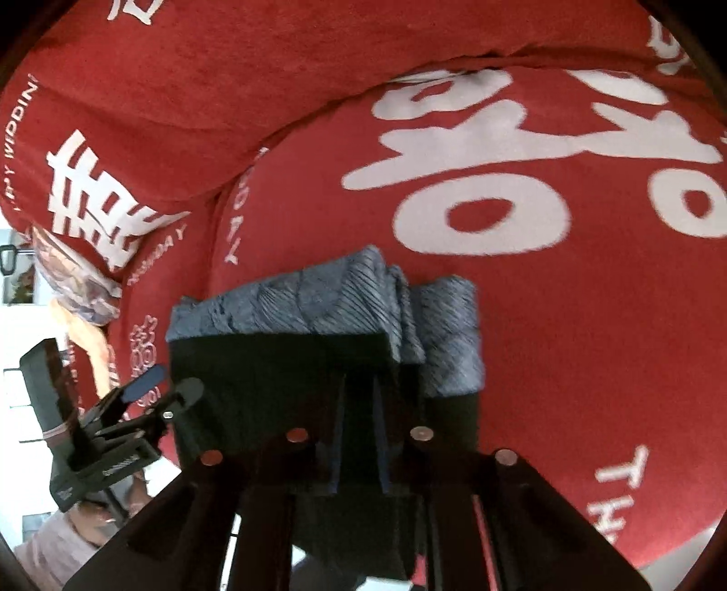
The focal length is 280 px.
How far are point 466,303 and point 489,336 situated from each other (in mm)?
38

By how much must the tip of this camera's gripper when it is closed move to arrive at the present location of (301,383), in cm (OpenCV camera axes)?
(-2.7, 0.0, 0.1)

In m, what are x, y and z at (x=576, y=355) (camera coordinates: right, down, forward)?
(0.128, 0.027, 0.124)

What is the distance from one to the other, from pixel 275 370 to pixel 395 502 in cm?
8.9

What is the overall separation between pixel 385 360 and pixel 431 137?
0.598 ft

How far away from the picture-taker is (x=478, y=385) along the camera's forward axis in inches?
4.88

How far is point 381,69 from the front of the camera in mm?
184

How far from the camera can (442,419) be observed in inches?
4.83

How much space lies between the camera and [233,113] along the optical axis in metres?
0.217

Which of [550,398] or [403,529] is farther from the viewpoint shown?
[550,398]

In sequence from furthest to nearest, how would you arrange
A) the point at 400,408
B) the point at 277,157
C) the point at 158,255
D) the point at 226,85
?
the point at 158,255, the point at 277,157, the point at 226,85, the point at 400,408

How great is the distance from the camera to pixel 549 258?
13.8cm

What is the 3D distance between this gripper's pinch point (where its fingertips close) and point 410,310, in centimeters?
4.5

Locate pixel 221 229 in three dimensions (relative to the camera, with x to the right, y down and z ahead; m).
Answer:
(-0.189, -0.110, 0.346)

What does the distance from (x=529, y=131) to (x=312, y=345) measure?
0.210 metres

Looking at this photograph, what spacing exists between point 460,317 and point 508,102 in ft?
0.600

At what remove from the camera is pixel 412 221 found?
18.9 cm

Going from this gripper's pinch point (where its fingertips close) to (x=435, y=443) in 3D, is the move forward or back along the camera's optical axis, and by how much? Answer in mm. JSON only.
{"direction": "back", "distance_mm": 60}

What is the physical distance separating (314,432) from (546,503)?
0.066 metres

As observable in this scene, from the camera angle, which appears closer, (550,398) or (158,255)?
(550,398)

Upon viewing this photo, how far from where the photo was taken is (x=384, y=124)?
216 mm

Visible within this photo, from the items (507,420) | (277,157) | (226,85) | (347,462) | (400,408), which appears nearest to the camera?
(400,408)

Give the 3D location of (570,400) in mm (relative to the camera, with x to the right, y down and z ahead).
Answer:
(126, 54, 123)

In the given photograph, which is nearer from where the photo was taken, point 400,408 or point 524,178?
point 400,408

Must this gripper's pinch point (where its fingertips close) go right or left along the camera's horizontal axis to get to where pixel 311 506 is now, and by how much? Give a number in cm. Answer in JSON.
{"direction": "left", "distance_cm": 2.6}

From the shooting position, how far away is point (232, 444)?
0.171m

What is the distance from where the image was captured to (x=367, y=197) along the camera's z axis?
212mm
